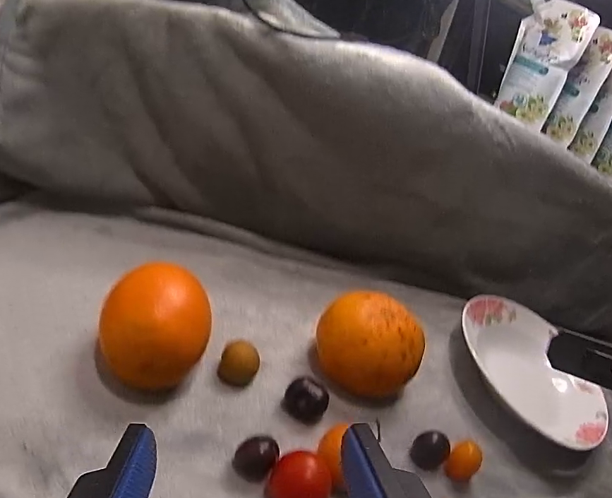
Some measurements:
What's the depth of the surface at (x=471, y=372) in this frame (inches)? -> It's 13.5in away.
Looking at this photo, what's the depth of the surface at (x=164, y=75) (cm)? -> Roughly 31.0cm.
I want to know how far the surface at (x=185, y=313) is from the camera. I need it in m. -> Somewhere near 0.217m.
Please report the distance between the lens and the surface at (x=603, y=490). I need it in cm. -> The surface at (x=603, y=490) sits about 26.5cm away.
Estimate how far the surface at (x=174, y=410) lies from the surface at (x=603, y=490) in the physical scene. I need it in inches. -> It comes to 14.0in.
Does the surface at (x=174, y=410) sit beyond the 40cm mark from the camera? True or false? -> false
